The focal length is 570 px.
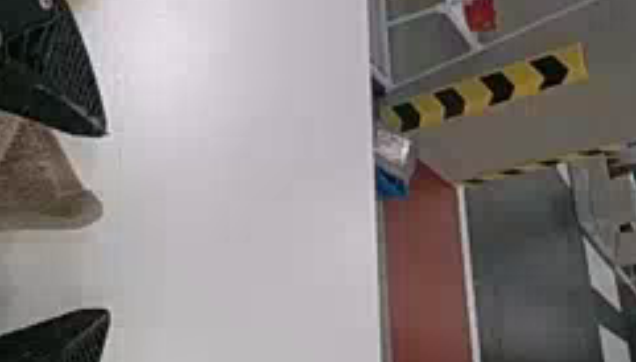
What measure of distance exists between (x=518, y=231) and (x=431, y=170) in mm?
1545

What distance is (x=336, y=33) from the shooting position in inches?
17.61

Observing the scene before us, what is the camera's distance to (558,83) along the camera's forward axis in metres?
2.064

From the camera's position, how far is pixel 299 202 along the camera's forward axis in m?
0.352

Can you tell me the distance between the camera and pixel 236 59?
0.337 metres

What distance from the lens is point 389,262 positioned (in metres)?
2.265

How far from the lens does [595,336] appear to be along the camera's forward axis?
5539mm

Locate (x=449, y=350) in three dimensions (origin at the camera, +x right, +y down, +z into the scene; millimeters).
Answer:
(604, 775, 2584)

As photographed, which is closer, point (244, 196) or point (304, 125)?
point (244, 196)

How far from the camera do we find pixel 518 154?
8.613ft

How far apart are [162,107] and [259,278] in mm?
101

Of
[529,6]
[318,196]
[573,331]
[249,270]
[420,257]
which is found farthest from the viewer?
[573,331]

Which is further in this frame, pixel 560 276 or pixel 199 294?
pixel 560 276

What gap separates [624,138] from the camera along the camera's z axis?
2.482 metres

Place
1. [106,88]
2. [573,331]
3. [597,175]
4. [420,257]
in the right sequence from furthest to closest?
[597,175]
[573,331]
[420,257]
[106,88]

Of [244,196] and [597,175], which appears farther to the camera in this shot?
[597,175]

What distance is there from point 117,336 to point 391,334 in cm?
203.4

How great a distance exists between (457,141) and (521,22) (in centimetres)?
55.9

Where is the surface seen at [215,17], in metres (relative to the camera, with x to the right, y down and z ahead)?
(-0.059, -0.093, 0.332)

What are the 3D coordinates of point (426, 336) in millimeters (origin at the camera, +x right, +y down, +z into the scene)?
(459, 663, 2401)

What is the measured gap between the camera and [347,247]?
0.384 m

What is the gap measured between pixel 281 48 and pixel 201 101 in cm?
9.5

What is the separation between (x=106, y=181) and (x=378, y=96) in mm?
2249
